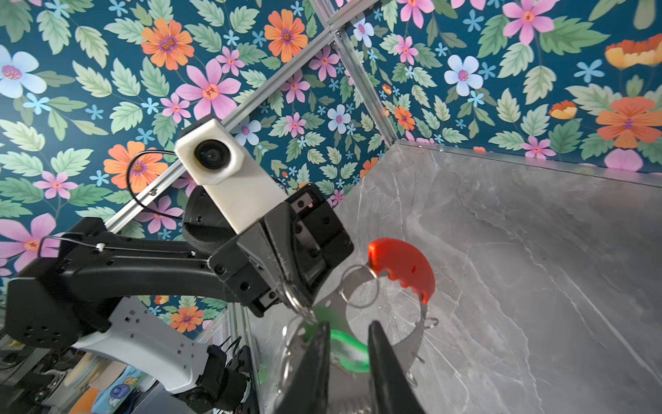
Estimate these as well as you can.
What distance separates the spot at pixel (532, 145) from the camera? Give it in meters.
0.480
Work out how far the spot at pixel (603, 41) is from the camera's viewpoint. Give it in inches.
12.2
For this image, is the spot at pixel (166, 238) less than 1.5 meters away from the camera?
yes
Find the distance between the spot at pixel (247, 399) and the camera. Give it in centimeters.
49.4
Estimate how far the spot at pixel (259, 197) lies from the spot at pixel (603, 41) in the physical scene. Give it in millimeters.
478
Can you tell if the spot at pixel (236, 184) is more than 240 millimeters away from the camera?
no
